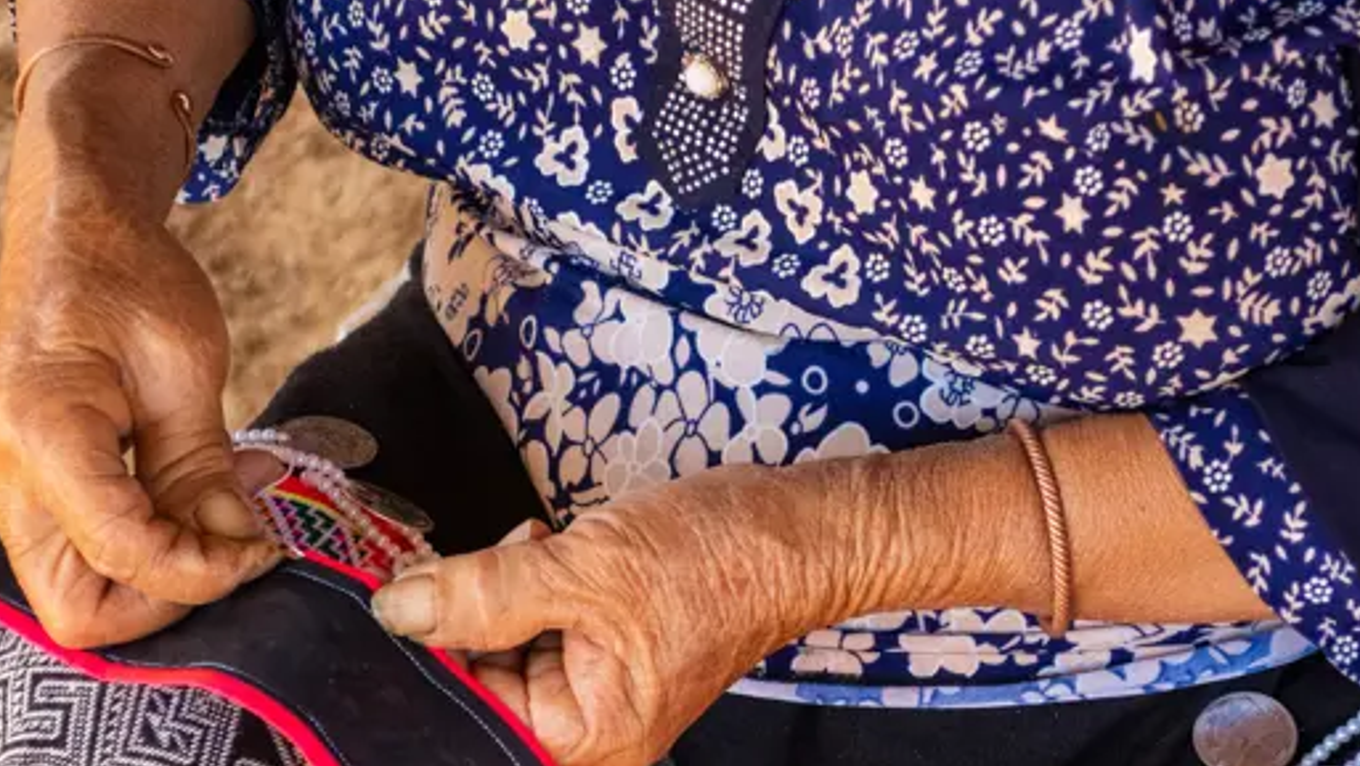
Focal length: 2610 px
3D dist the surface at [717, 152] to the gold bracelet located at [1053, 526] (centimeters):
15.0
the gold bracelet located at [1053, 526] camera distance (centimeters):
76.6
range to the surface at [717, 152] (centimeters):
78.2
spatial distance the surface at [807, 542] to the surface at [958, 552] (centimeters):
4.6
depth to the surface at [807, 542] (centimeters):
76.7
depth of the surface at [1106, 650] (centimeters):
82.8
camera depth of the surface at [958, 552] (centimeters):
77.3
